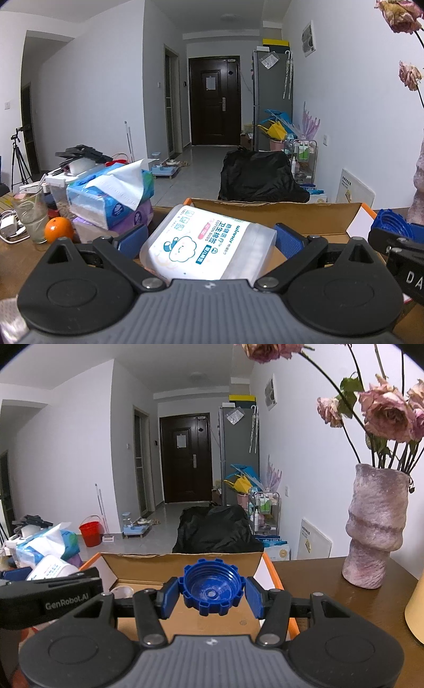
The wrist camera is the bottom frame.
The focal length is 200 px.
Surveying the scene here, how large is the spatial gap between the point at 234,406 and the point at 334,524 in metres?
2.348

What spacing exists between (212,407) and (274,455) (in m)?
2.852

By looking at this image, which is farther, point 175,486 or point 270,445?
point 175,486

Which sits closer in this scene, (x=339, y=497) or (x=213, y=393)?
(x=339, y=497)

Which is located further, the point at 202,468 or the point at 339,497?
the point at 202,468

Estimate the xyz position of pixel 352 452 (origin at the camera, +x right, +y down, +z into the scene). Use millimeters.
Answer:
(606, -359, 637)

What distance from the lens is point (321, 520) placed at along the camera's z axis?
100.4cm

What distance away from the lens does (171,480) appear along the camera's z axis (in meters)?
4.438

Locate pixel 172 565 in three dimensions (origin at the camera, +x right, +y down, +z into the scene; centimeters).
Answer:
(-7.4, 5.6, 35.7)

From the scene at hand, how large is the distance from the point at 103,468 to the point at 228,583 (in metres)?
2.717

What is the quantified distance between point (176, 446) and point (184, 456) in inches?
12.24

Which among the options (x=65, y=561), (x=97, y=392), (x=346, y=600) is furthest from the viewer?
(x=97, y=392)

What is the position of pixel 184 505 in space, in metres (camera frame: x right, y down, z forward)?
(-0.626, -0.651, 4.303)

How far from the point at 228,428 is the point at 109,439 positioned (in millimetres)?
1639

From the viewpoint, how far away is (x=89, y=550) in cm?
230.8

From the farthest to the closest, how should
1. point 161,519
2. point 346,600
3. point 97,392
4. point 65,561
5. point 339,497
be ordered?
point 161,519 → point 97,392 → point 339,497 → point 65,561 → point 346,600

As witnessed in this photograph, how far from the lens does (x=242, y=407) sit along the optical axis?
2413 mm

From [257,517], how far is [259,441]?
53.78 inches

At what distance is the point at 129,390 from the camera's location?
2379mm

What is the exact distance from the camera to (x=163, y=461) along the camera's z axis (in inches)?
168.63

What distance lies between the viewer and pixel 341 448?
2.366ft

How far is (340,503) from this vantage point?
803 millimetres

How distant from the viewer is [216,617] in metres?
0.291
